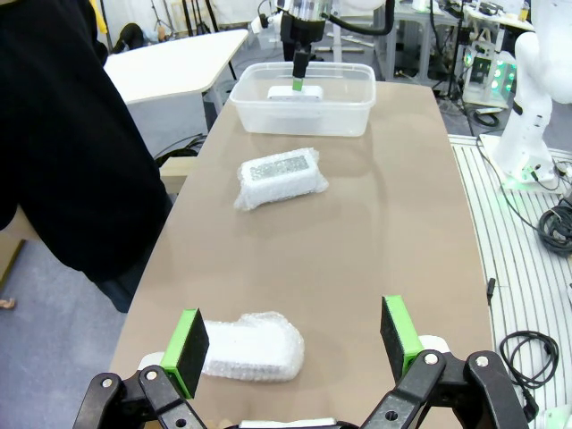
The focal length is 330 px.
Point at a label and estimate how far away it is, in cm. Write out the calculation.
Position in the image: (279, 168)
Edges: (250, 174), (306, 161)
Size in the image = √((306 − 250)² + (174 − 161)²) = 57 px
Real size ≈ 10.8 cm
Distance = focal length × real size ÷ size in the image = 330 × 10.8 ÷ 57 = 62.5 cm
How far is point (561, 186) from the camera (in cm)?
74.4
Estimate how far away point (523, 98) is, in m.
0.638
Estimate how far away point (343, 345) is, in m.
0.442
